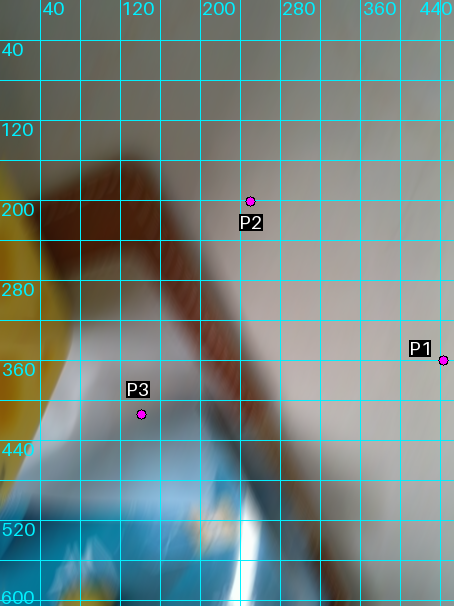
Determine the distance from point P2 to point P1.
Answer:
about 4.7 centimeters
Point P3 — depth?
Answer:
about 9.6 centimeters
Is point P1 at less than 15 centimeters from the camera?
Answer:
yes
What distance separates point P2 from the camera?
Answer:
about 7.7 centimeters
